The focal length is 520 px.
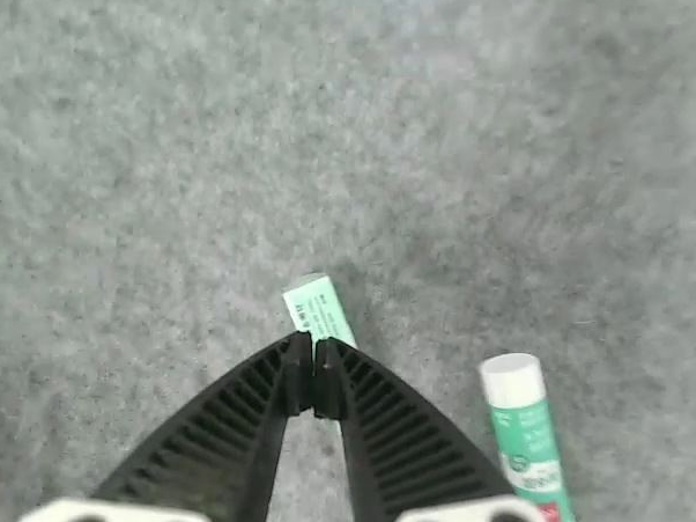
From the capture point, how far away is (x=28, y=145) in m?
0.17

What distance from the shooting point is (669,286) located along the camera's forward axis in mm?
195

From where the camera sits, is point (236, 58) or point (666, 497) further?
point (666, 497)

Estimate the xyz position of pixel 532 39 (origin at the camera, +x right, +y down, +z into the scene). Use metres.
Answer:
(0.065, -0.078, 0.184)

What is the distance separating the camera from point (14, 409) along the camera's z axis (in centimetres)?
17.5

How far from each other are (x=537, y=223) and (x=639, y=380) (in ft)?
0.24

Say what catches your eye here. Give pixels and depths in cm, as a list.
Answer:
- small green eraser (318, 306): 16.2 cm

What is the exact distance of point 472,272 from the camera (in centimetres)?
18.7

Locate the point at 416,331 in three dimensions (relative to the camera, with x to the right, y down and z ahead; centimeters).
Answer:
(2.5, 2.5, 18.6)

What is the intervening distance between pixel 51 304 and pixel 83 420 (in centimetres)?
4.0

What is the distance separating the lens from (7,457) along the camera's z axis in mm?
176

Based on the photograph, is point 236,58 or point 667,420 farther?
point 667,420

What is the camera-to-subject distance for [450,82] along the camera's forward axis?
0.597 ft

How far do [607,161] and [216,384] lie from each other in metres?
0.16

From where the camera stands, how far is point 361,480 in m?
0.09

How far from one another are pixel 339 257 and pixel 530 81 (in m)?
0.09

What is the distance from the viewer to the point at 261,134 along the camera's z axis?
17.7 cm
